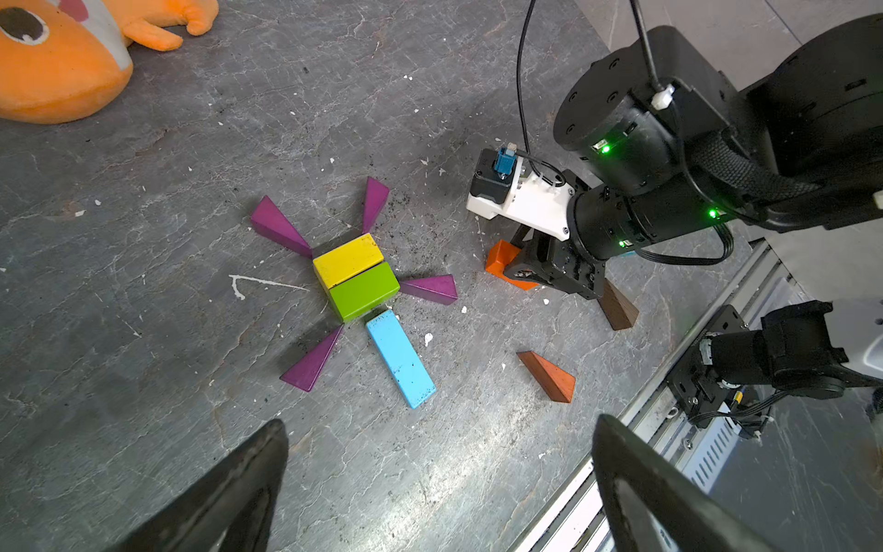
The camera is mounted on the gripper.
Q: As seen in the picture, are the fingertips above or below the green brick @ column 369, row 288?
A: below
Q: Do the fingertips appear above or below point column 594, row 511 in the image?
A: above
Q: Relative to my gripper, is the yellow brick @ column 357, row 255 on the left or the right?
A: left
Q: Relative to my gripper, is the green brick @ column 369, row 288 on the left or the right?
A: left
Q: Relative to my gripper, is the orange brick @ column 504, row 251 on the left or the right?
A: right
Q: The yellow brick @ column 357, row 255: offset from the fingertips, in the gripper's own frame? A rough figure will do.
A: left by 79 millimetres, then down by 38 millimetres, then forward by 203 millimetres
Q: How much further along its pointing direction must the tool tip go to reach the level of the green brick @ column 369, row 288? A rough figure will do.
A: 185 millimetres
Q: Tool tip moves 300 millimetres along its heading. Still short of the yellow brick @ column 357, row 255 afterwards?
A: no
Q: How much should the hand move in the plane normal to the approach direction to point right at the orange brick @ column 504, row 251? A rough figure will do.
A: right by 74 millimetres, then down by 60 millimetres
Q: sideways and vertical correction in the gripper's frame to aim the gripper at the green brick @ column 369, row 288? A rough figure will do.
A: left by 65 millimetres, then down by 61 millimetres
